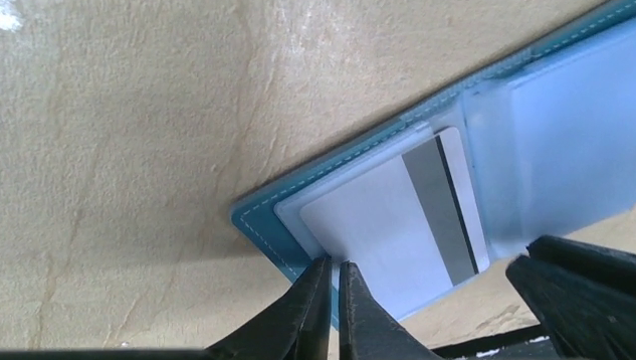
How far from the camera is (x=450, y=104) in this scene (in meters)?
0.125

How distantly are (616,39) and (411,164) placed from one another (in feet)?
0.227

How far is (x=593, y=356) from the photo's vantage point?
14.0cm

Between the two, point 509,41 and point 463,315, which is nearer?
point 509,41

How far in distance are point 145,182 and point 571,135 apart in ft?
0.436

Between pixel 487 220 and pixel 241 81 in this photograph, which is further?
pixel 487 220

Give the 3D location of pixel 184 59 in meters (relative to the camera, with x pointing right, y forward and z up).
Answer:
(-0.030, 0.101, 0.027)

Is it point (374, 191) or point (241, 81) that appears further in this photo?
point (374, 191)

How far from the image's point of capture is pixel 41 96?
0.320 feet

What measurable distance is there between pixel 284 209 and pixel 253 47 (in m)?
0.048

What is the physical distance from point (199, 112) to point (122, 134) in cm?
1.9

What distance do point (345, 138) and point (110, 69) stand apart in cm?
6.1

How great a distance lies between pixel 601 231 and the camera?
213mm

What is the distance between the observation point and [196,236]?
0.135 meters

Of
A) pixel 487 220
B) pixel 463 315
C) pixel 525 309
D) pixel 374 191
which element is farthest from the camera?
pixel 525 309

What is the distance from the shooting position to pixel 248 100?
111mm

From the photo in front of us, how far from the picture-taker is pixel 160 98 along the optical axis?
10.5 cm

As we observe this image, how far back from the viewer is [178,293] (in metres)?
0.150

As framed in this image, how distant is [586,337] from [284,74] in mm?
134

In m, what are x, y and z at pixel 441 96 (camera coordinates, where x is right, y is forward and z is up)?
(0.036, 0.125, 0.025)

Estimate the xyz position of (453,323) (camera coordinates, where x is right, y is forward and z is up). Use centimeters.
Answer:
(7.5, 23.1, -8.0)

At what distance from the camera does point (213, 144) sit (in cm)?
11.6

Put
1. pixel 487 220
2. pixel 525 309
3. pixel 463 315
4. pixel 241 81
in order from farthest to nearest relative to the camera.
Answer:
1. pixel 525 309
2. pixel 463 315
3. pixel 487 220
4. pixel 241 81
